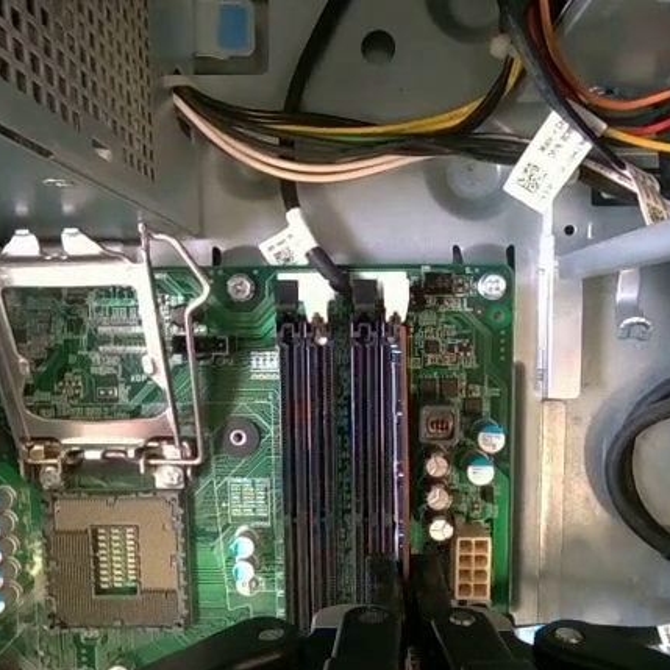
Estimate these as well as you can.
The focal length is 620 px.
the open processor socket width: 0.04 metres
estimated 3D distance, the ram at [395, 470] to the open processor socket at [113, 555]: 0.09 metres
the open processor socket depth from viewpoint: 0.18 metres
